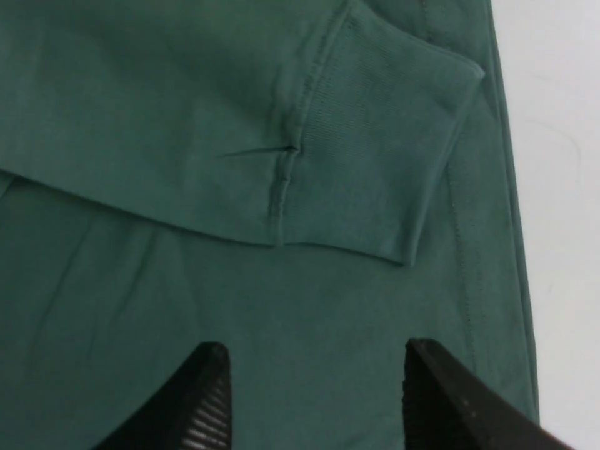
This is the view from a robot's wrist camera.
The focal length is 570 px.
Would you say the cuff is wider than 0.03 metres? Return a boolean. true
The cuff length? 0.089 metres
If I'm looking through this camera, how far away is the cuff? 0.223 metres
